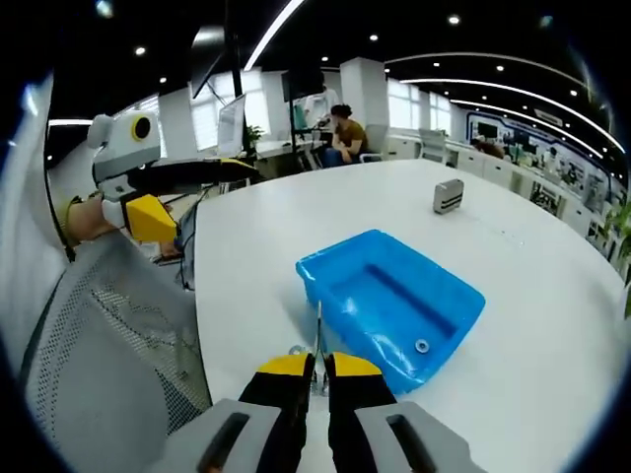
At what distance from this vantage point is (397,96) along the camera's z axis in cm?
382.6

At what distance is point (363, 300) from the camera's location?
23.1 cm

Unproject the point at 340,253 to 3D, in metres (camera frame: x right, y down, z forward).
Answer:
(0.026, 0.003, 0.242)

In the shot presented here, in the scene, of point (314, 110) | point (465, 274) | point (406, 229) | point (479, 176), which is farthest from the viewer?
point (314, 110)

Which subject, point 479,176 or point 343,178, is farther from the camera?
point 479,176

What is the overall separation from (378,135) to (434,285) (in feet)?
7.277

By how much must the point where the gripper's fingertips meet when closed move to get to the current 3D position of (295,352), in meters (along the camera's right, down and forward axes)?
(-0.026, 0.036, 0.059)

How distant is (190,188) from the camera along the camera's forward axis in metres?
0.196

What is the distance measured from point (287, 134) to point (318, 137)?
1.828 m

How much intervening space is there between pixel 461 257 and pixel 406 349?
20.1 centimetres

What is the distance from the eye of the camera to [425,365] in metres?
0.154

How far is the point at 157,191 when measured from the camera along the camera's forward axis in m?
0.170

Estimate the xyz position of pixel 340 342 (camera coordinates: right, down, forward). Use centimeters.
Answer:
(2.2, 8.9, 19.1)

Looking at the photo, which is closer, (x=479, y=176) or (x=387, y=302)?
(x=387, y=302)

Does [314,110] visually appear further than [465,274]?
Yes

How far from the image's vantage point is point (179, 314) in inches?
8.48

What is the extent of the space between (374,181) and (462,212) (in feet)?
0.963

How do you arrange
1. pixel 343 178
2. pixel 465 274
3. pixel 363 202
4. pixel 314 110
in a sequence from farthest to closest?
1. pixel 314 110
2. pixel 343 178
3. pixel 363 202
4. pixel 465 274

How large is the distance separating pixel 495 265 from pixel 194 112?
14.593 ft

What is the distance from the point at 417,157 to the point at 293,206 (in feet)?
9.313

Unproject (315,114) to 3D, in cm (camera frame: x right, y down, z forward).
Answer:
(-4.1, -169.8, 218.9)

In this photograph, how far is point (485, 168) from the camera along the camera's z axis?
1.655 metres

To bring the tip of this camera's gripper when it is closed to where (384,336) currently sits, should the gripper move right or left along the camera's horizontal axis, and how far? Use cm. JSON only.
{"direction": "right", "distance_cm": 6.1}

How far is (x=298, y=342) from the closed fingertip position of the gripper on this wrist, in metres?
0.078

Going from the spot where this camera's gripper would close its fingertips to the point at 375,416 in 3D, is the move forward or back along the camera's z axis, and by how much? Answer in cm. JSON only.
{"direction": "back", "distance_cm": 7.9}

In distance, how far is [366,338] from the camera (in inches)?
5.58

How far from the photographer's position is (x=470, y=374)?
0.440 ft
